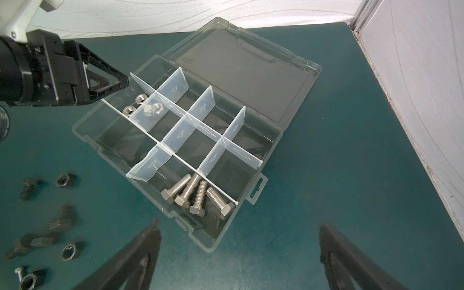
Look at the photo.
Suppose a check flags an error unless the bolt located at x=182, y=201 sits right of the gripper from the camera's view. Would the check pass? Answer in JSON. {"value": "no"}
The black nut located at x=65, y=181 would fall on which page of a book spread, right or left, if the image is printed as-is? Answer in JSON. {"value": "left"}
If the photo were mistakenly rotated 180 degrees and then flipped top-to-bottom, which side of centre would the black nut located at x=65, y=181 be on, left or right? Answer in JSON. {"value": "right"}
